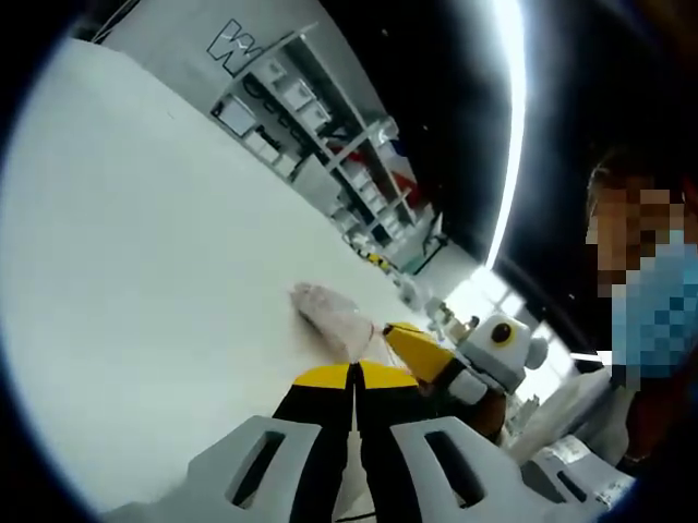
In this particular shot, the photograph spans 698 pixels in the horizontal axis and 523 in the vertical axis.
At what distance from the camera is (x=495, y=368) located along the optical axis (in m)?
0.16

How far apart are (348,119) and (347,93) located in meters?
0.57

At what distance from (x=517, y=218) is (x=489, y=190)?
24.81 inches

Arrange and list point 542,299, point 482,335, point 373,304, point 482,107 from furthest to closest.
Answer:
point 542,299
point 482,107
point 373,304
point 482,335

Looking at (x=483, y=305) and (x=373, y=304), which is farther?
(x=483, y=305)

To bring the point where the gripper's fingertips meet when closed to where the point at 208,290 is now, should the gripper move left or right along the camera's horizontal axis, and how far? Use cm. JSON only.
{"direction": "left", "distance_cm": 8.9}

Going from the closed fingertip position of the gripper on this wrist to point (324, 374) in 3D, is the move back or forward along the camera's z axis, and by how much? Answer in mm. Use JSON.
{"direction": "back", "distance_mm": 33}

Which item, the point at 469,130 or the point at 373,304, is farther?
the point at 469,130

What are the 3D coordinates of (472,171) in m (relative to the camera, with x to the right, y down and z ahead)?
(1.819, -1.370, 2.980)

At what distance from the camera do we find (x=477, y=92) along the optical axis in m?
1.69

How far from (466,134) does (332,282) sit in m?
3.06

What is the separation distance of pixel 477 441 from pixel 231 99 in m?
2.66

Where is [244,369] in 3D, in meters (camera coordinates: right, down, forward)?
(-0.056, 0.056, 0.101)

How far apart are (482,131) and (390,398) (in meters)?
3.07

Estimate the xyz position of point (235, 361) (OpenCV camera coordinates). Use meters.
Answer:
(-0.061, 0.051, 0.101)

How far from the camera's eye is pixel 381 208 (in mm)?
3378

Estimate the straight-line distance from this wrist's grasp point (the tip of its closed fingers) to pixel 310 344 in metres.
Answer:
0.06

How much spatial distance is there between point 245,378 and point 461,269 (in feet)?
16.53

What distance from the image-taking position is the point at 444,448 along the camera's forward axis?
45mm

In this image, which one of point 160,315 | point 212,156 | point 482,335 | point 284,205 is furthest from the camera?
point 284,205

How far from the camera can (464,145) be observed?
2.65m

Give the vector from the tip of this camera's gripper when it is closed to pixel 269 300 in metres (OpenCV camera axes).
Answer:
(-0.066, -0.019, 0.057)

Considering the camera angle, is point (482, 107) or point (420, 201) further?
point (420, 201)

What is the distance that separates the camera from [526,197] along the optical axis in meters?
2.37

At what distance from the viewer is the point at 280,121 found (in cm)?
244.4

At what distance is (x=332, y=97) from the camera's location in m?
2.21

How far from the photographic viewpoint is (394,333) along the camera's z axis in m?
0.15
